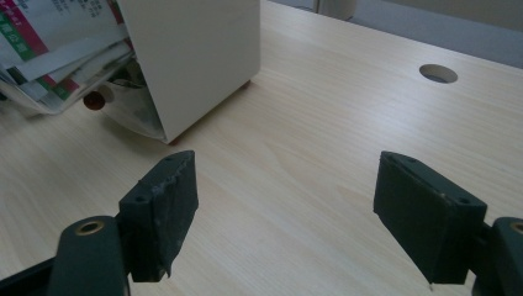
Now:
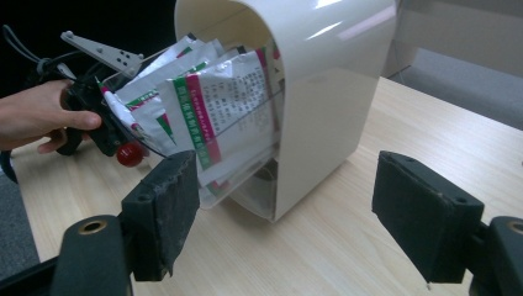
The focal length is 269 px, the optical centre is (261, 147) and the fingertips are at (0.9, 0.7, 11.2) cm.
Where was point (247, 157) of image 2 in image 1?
[88, 50]
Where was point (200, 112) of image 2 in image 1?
out of view
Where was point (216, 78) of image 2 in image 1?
out of view
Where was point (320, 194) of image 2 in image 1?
[223, 115]
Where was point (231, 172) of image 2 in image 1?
[69, 66]
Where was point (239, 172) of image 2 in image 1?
[85, 69]
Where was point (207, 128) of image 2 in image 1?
[8, 4]
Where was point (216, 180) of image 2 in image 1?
[49, 74]
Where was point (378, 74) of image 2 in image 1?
out of view
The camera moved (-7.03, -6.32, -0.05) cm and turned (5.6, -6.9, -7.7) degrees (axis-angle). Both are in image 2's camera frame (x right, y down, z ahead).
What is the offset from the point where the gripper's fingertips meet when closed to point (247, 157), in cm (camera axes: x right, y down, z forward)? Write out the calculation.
Same point in image 1: (88, 50)
Lens distortion: small
Without the rotation = (88, 50) rotated by (-5.6, 6.9, 7.7) degrees = (146, 66)
Parallax in x = 146 - 247 = -101 px
Pixels from centre = 146 - 261 = -115 px
Depth = (focal length * move right - pixels from centre * move ahead) / parallax = (269 * (-7.03) - (-115) * (-0.05)) / (-101) = (-1891.07 - 5.75) / (-101) = -1896.82 / (-101) = 18.8 cm
Right of the camera = (x - centre x) * depth / focal length = (247 - 261) * 18.8 / 269 = -1.0 cm
Down from the camera = (y - centre y) * depth / focal length = (157 - 147) * 18.8 / 269 = 0.7 cm
From the fingertips = (right, down, depth) - fingertips = (-1.0, 0.7, 18.8) - (0.9, 0.7, 11.2) = (-1.9, 0.0, 7.6) cm
Between the fingers? no
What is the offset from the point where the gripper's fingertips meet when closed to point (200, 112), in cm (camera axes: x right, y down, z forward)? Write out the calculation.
Same point in image 1: out of view, so can't triangulate
Estimated depth: about 15.4 cm
Right of the camera = (x - centre x) * depth / focal length = (200 - 261) * 15.4 / 269 = -3.5 cm
Down from the camera = (y - centre y) * depth / focal length = (112 - 147) * 15.4 / 269 = -2.0 cm
From the fingertips = (right, down, depth) - fingertips = (-3.5, -2.0, 15.4) - (0.9, 0.7, 11.2) = (-4.4, -2.7, 4.2) cm
Between the fingers? no
